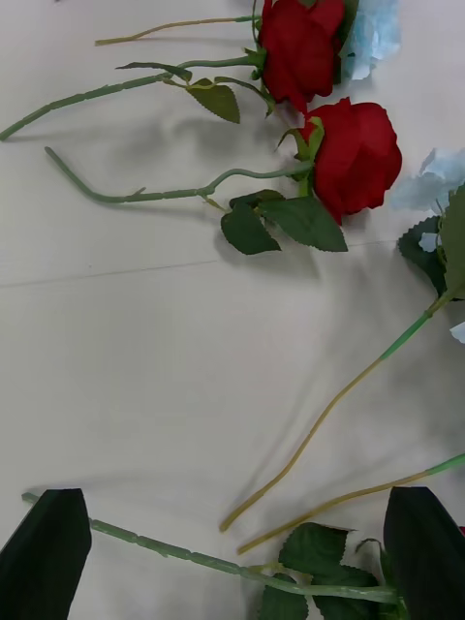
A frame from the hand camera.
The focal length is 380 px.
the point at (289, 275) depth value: 30 cm
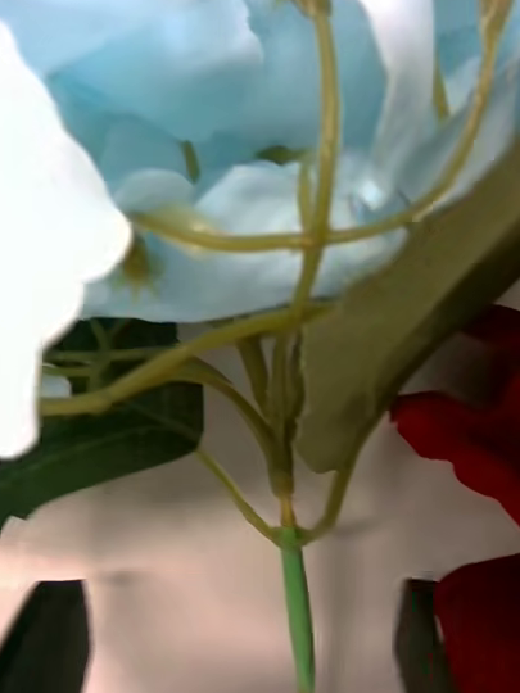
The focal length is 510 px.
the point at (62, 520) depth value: 11 cm
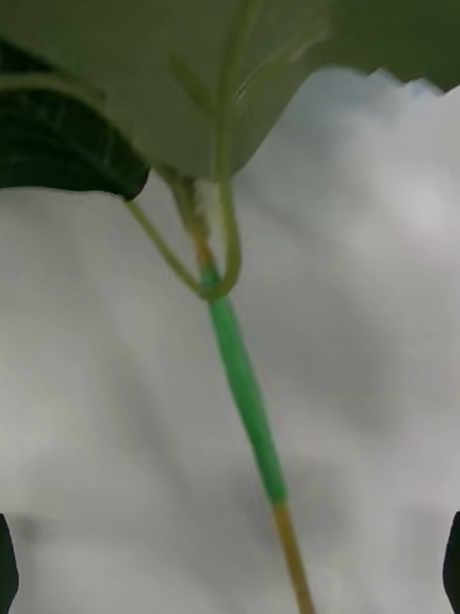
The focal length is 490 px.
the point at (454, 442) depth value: 13 cm
